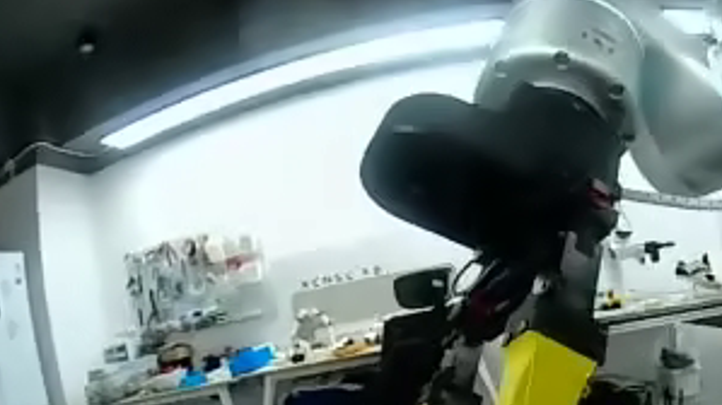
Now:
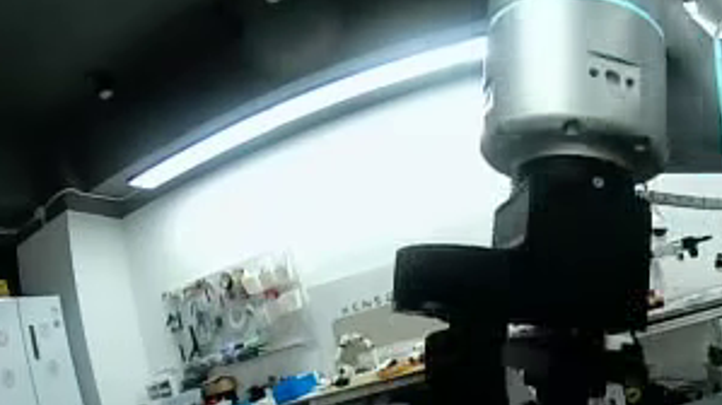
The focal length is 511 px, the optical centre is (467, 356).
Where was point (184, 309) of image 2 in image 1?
[146, 273]
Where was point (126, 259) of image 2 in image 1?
[91, 217]
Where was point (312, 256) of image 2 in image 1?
[277, 228]
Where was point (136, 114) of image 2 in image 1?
[114, 72]
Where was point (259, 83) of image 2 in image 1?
[244, 49]
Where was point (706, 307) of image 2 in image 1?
[663, 313]
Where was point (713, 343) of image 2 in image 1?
[666, 347]
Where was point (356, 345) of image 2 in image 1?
[313, 321]
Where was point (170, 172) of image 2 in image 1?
[144, 132]
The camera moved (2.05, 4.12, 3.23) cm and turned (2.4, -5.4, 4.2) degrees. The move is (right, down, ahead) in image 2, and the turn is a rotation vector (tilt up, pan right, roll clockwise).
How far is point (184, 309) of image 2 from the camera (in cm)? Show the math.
Same point in image 1: (146, 273)
Lens distortion: too large to triangulate
Estimated depth ≈ 332.7 cm
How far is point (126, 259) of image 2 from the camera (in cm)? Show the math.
Same point in image 1: (91, 217)
Lens distortion: too large to triangulate
Estimated depth ≈ 336.3 cm
